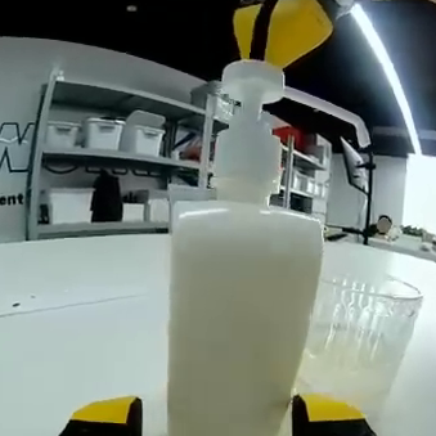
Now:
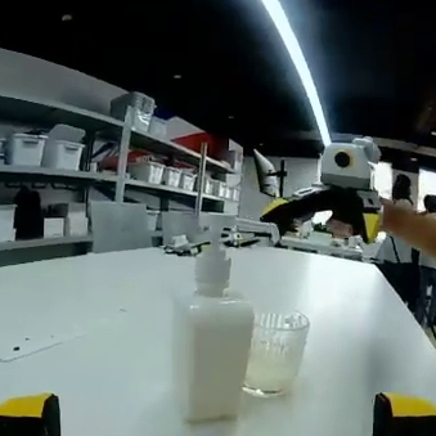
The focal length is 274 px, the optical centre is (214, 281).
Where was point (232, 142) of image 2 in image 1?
[320, 137]
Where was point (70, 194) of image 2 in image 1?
[152, 182]
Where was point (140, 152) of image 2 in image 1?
hidden
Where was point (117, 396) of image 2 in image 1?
[94, 379]
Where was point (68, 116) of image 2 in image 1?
[146, 102]
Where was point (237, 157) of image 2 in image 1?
[325, 153]
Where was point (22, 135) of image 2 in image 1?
[97, 120]
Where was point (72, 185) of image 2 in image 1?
[154, 172]
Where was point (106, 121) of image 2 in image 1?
[186, 108]
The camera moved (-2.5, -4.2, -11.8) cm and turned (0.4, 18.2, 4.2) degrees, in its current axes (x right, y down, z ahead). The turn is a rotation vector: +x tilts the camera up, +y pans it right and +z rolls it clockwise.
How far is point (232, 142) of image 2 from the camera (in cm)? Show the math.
In image 1: (320, 137)
Lens distortion: too large to triangulate
Depth ≈ 485.3 cm
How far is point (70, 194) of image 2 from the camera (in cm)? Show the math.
In image 1: (152, 182)
Lens distortion: too large to triangulate
Depth ≈ 242.5 cm
